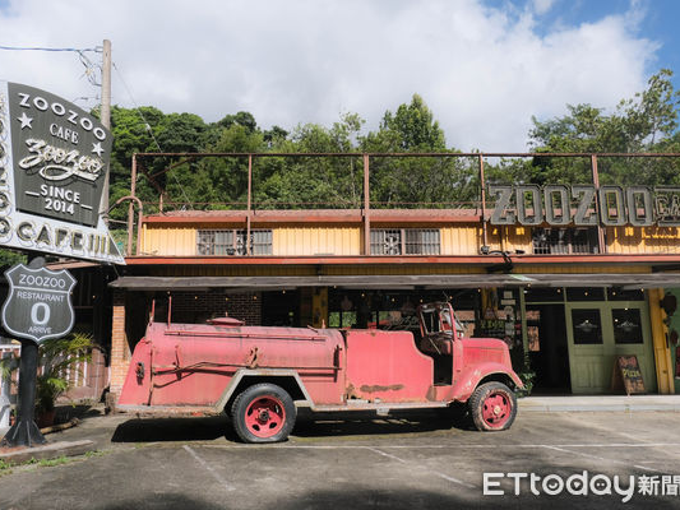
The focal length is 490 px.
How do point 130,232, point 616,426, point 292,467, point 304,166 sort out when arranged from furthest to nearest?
point 304,166, point 130,232, point 616,426, point 292,467

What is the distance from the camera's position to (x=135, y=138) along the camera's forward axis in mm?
51597

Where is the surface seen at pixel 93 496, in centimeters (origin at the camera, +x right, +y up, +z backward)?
(-269, -264, -530)

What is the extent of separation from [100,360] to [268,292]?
191 inches

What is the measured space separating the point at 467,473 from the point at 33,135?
27.1ft

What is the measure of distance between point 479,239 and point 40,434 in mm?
11632

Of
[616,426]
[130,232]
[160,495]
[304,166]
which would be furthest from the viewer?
[304,166]

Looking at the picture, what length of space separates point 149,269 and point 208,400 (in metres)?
6.14

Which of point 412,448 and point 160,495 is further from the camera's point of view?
point 412,448

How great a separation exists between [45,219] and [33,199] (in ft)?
1.18

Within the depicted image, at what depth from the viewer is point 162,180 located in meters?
45.1

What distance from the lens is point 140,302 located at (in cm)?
1328

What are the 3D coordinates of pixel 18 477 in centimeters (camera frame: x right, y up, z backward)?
(-404, -279, -608)

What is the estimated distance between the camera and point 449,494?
5.42 m

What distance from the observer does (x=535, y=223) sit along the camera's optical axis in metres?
13.7

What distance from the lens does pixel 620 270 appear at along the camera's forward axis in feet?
44.9

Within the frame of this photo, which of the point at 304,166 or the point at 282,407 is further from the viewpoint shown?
the point at 304,166

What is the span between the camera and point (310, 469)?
21.0 ft

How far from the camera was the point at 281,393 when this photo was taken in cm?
788

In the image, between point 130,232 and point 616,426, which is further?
point 130,232

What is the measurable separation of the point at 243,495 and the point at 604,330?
1238cm

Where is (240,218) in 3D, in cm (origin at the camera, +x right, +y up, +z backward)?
(-298, 109, -1462)

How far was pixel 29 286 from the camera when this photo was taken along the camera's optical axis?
753 centimetres
